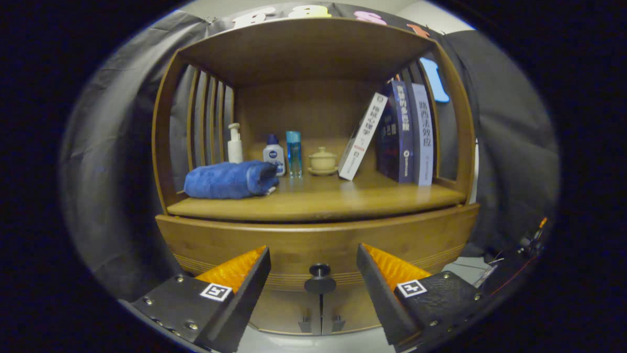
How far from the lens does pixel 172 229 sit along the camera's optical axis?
185mm

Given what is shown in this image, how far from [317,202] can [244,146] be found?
41.1 centimetres

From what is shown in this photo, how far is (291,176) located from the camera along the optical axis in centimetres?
48.1

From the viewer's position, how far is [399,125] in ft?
1.03

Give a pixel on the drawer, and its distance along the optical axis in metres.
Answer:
[315,245], 0.183 metres

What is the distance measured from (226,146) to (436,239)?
1.839ft

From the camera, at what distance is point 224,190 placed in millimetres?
262

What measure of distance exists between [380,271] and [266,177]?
27.2 cm

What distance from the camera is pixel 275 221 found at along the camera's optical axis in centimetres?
21.3

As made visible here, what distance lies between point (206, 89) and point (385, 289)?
1.690 feet

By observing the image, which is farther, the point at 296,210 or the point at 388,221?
the point at 296,210

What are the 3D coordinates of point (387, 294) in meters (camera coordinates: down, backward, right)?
(0.072, -0.064, 0.040)

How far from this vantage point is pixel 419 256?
190 millimetres

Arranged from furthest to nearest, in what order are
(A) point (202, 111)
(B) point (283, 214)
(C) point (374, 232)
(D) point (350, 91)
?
(D) point (350, 91)
(A) point (202, 111)
(B) point (283, 214)
(C) point (374, 232)

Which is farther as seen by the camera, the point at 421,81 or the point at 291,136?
the point at 291,136

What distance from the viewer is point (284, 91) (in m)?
0.51

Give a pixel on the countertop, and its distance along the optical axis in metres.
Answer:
(320, 200), 0.256 metres

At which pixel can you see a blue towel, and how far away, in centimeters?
[230, 179], 26.1 centimeters

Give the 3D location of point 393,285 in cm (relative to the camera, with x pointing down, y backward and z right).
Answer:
(7.4, -7.4, 4.8)

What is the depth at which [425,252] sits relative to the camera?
0.623ft
